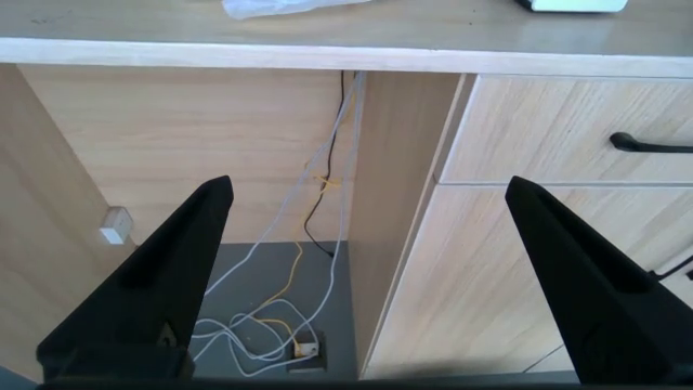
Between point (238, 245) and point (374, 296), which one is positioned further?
point (238, 245)

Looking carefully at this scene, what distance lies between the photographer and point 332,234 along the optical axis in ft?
4.011

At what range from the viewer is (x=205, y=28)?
262 millimetres

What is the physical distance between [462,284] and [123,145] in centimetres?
87.8

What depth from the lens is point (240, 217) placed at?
1.139 meters

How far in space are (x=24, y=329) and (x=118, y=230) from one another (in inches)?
13.60

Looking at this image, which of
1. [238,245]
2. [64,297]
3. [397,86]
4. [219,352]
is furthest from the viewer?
[238,245]

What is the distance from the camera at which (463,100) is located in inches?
11.91

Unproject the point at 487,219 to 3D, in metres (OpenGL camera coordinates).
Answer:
(0.179, -0.018, -0.439)

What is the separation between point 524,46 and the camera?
0.270 metres

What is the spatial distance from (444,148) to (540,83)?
0.323 ft

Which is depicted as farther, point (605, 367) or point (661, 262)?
point (661, 262)

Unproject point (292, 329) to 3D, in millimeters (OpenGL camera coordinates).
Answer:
(-152, -373, -1063)

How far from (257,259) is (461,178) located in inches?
36.54

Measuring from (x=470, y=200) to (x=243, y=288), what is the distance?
895mm

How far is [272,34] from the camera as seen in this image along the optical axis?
261 mm

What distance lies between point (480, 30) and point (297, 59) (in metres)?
0.149

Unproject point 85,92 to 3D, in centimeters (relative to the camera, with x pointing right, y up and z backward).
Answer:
(-58.3, 25.5, -79.4)

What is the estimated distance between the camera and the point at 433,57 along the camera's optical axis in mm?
266

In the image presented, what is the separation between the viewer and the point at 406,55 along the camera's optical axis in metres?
0.264

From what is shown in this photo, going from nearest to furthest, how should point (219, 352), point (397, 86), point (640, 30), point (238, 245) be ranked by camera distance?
point (640, 30)
point (397, 86)
point (219, 352)
point (238, 245)

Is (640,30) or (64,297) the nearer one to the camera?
(640,30)

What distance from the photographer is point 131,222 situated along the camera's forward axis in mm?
1140
